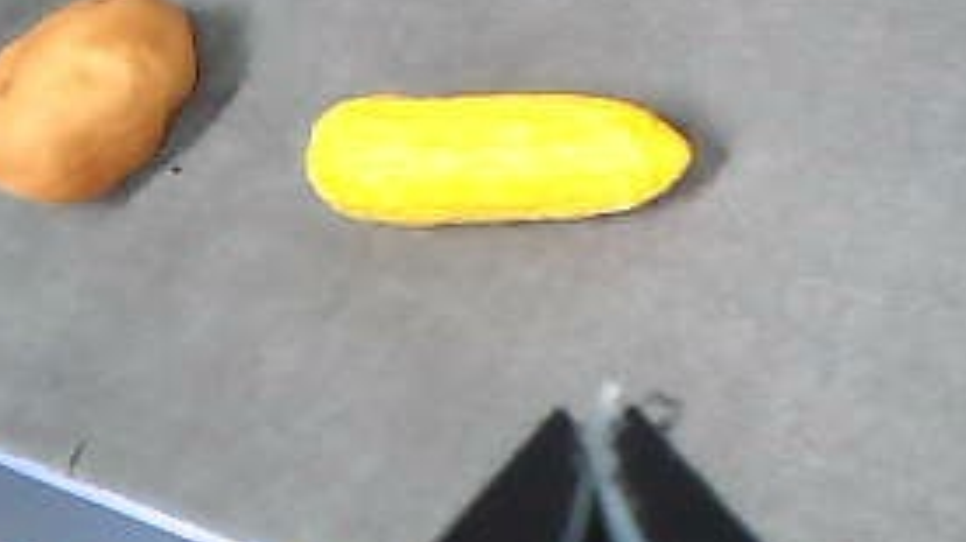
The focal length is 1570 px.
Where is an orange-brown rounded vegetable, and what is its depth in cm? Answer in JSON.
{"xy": [71, 110], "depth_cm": 56.8}
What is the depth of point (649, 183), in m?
0.498
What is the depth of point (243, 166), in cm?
59.1
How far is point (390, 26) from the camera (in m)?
0.598
